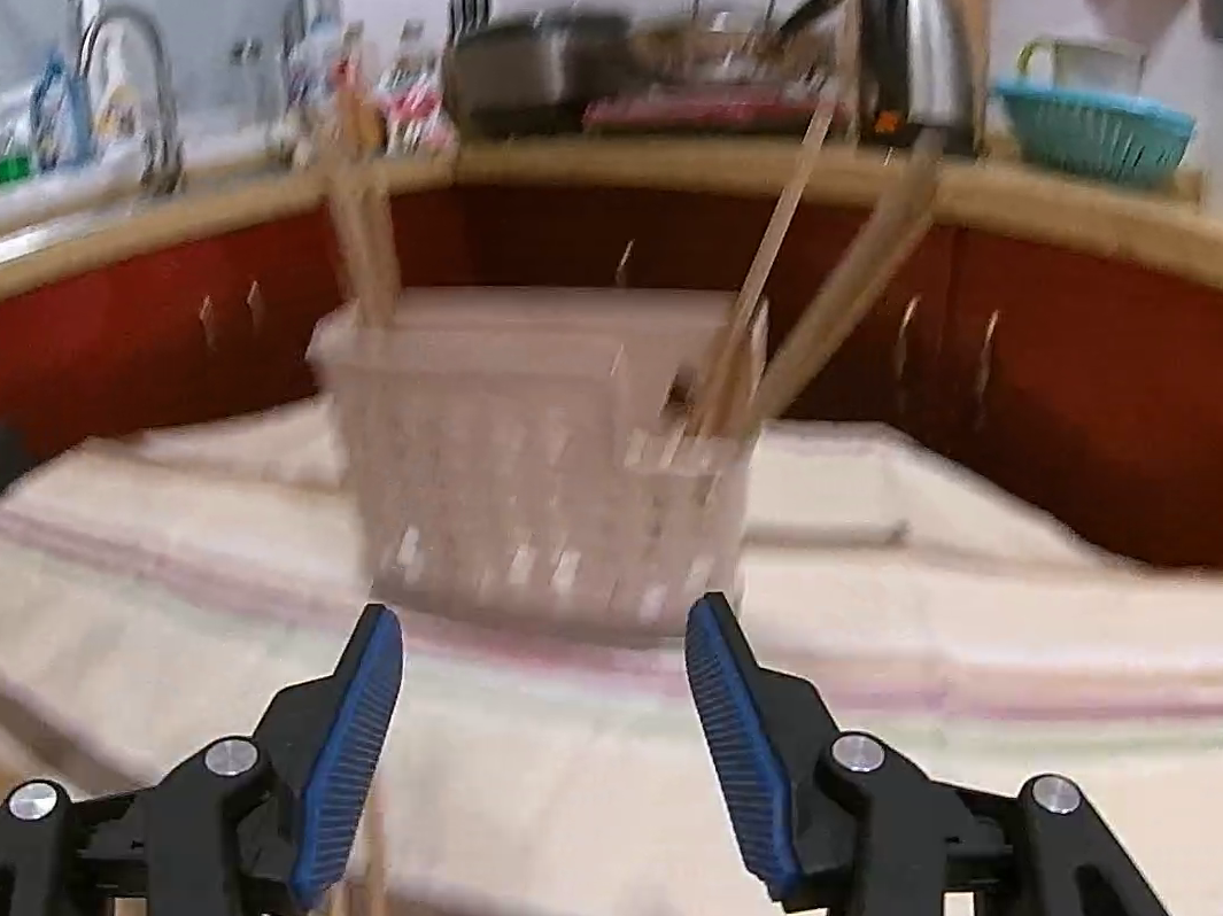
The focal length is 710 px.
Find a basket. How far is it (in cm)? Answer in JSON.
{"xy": [516, 474], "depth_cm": 28.2}
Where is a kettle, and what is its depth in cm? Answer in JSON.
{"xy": [912, 29], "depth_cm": 58.3}
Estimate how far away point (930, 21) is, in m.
0.576
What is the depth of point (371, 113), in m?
1.216
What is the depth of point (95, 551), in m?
0.414
